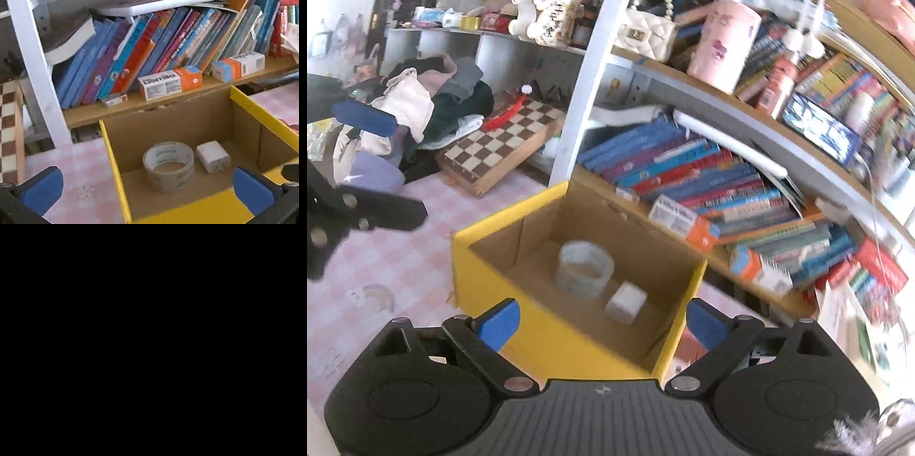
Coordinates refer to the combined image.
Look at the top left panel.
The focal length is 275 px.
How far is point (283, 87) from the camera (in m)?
0.670
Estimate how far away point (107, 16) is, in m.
0.599
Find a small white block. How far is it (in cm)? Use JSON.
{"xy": [213, 156], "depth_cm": 44.3}
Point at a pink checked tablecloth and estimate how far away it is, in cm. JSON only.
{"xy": [78, 179], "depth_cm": 47.8}
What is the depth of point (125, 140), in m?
0.451
